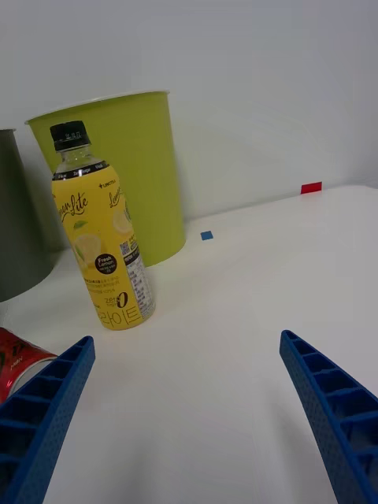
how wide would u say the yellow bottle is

6.1 cm

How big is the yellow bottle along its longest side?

20.5 cm

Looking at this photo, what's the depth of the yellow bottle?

28.5 cm

